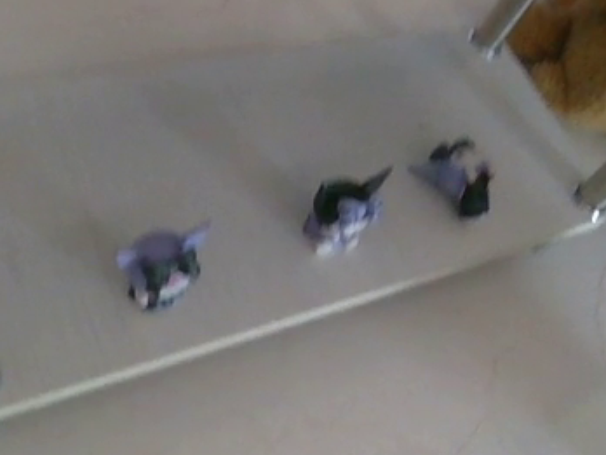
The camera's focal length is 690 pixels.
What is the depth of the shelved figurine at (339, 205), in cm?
42.0
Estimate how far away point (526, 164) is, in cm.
52.6
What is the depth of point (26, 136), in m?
0.417
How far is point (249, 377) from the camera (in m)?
0.457
